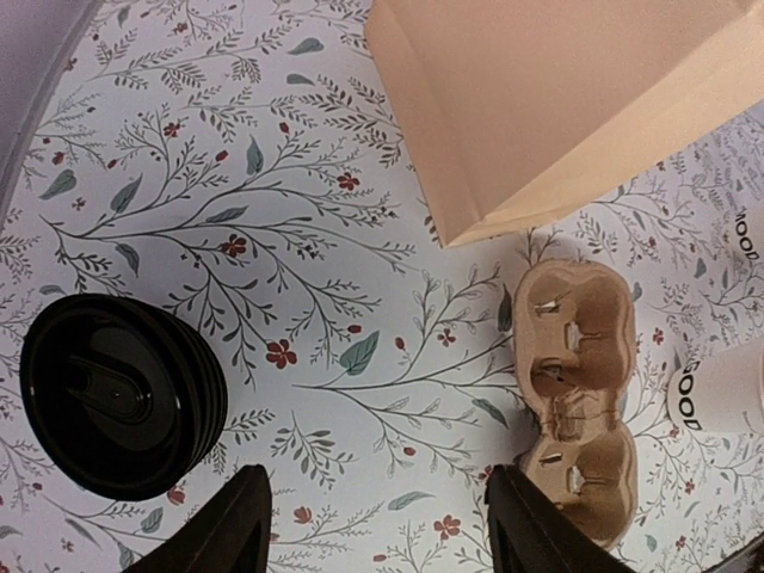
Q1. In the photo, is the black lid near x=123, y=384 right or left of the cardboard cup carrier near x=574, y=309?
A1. left

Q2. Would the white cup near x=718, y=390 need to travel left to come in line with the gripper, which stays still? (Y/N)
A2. Y.

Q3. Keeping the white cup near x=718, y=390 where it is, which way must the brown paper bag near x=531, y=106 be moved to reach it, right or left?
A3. right

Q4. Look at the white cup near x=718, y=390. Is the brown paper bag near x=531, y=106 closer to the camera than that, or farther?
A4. closer

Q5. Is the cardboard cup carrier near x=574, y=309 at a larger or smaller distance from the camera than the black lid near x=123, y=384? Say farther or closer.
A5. farther

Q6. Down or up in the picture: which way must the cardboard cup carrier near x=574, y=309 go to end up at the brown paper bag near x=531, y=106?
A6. up

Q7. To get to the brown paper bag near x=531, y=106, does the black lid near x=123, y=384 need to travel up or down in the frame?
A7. up

